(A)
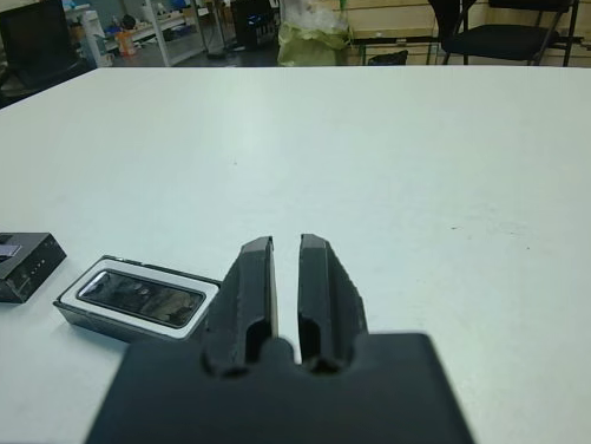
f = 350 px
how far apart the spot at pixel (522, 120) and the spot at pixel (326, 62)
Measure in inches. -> 84.7 inches.
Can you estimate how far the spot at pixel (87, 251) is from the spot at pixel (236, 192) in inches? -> 5.6 inches.
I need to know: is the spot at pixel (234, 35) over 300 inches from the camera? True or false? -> False.
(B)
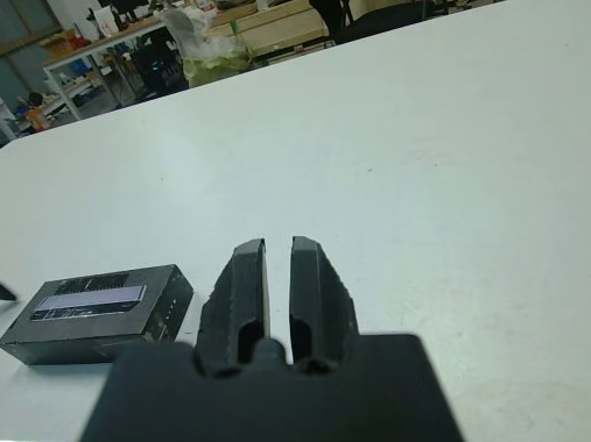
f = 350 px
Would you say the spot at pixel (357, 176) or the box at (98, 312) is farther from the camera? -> The spot at pixel (357, 176).
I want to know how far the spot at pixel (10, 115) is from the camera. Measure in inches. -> 137.8 inches.
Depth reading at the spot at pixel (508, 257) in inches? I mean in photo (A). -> 9.4 inches.
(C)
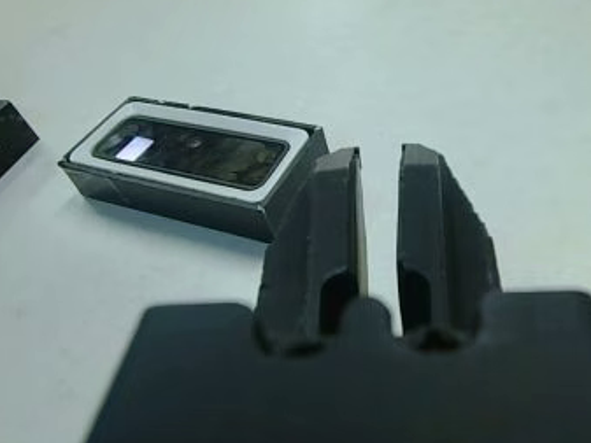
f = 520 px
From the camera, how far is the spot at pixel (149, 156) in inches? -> 8.5 inches.
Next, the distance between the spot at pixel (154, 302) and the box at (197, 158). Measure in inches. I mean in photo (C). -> 2.2 inches.
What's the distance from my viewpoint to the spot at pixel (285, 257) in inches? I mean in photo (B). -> 9.2 inches.
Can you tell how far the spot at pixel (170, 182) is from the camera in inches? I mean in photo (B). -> 15.2 inches.
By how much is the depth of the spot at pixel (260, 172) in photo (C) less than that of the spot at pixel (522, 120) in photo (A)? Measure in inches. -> 8.3 inches.
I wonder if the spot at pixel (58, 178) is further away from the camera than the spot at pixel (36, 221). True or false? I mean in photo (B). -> True.
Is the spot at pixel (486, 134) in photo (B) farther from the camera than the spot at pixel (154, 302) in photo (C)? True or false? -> True.
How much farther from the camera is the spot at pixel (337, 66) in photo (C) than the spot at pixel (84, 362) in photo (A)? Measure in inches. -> 2.2 inches.
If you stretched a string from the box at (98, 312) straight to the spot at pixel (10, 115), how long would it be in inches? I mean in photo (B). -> 175.4 inches.
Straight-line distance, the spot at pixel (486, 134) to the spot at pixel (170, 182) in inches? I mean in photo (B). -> 12.0 inches.
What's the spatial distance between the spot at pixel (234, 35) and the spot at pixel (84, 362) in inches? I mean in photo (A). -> 175.2 inches.
